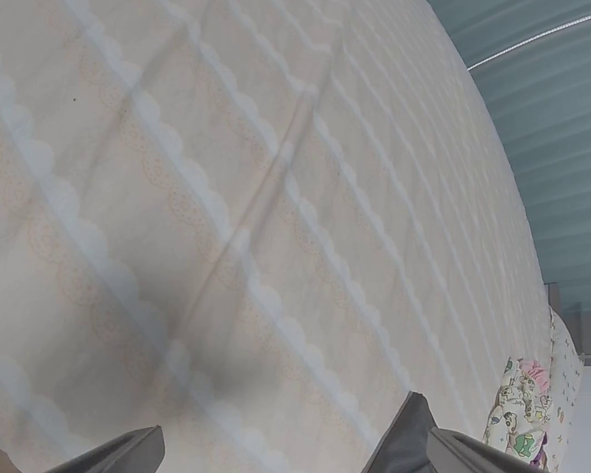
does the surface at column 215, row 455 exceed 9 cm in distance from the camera yes
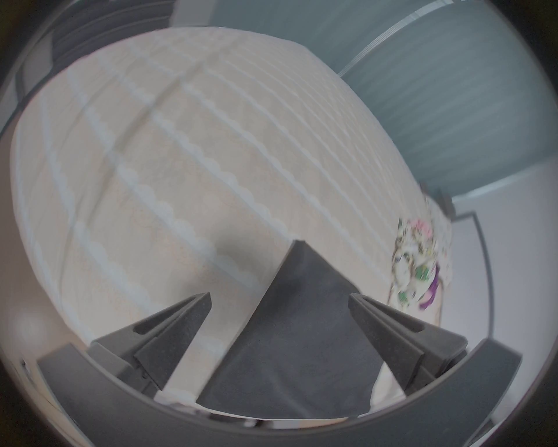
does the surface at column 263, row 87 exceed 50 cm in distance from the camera no
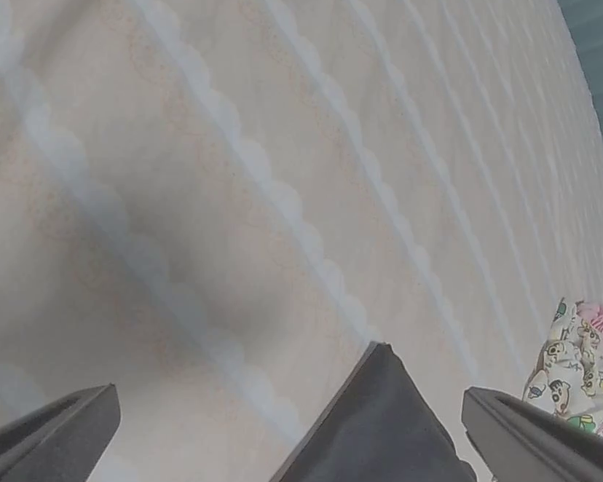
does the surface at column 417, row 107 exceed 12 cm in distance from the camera yes
